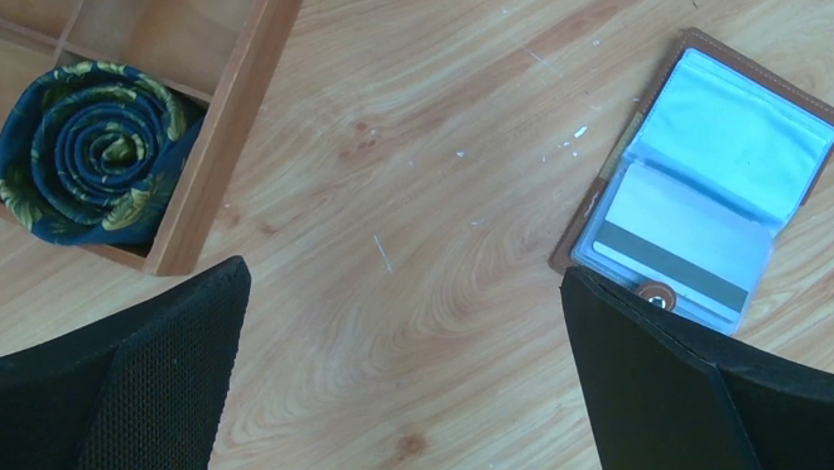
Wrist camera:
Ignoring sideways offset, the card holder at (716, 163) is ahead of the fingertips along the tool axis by 0.127 m.
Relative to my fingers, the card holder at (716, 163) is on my right.
